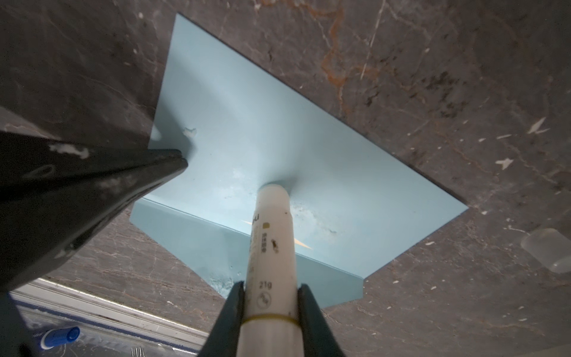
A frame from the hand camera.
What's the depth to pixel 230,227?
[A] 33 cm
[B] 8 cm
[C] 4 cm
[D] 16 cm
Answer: D
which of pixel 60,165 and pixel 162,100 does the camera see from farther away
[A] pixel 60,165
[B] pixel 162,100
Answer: B
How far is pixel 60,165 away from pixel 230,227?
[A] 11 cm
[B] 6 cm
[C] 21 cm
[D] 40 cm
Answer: A
